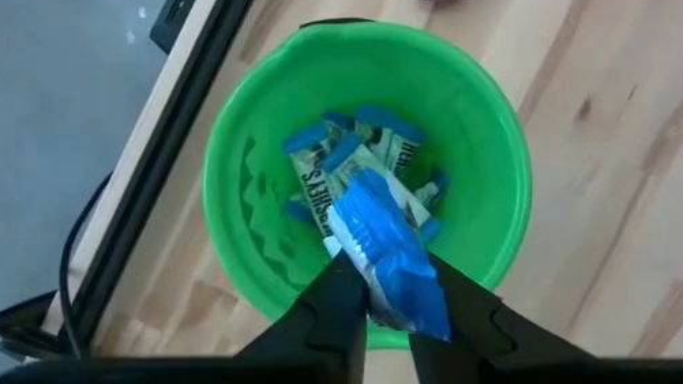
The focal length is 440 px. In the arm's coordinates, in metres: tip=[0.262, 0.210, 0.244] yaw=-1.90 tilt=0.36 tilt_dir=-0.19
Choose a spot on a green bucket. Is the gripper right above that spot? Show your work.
Green bucket: pixel (346, 66)
Where the gripper would land: (387, 264)
Offset right in the picture ≈ -0.018 m
Offset up in the picture ≈ 0.090 m
Picture right, in the arm's axes = (cos(yaw), sin(yaw)) = (cos(-1.90), sin(-1.90)) = (-0.323, -0.946)
Picture up, in the arm's axes = (-sin(yaw), cos(yaw)) = (0.946, -0.323)
Move = offset right * picture right + offset up * picture up = -0.018 * (-0.323, -0.946) + 0.090 * (0.946, -0.323) = (0.091, -0.012) m
New position = tip + move = (0.262, 0.210) + (0.091, -0.012) = (0.353, 0.198) m
Distance to move = sqrt(0.091^2 + (-0.012)^2) = 0.092 m
Lined up (within 0.02 m)? 0.092 >= 0.02, so no
